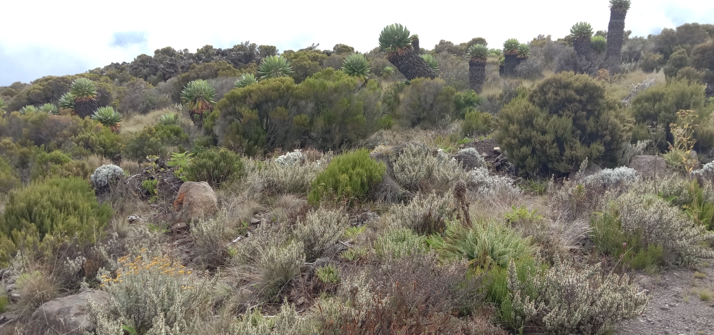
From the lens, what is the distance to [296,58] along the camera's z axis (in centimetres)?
2019

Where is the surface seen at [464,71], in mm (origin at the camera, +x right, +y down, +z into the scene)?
(5932, -5325, 22438)

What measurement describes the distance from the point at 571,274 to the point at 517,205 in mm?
2677

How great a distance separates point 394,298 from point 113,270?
2698 millimetres

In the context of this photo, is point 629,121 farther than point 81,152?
No

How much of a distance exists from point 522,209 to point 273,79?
7.67m

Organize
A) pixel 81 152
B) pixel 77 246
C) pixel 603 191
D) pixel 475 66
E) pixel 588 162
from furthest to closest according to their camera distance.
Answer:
pixel 475 66
pixel 81 152
pixel 588 162
pixel 603 191
pixel 77 246

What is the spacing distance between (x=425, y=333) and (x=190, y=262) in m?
2.80

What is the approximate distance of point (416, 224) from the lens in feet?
14.0

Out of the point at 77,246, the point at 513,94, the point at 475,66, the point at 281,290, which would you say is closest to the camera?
the point at 281,290

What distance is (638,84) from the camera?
15.9m

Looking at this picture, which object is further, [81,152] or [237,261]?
[81,152]

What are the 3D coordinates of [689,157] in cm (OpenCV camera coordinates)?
(634, -19, 775)

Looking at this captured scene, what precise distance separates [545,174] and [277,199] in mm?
5149

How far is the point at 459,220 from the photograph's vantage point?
4.10m

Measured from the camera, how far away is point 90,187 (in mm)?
6176

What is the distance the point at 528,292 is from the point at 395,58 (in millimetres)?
14484

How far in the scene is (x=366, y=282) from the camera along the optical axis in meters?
2.87

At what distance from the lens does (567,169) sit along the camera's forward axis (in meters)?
7.42

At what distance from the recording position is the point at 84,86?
1535 cm

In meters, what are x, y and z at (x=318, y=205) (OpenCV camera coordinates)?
(-0.49, 0.49, 5.18)

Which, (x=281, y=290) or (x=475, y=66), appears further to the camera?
(x=475, y=66)

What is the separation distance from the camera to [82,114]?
15.5 metres
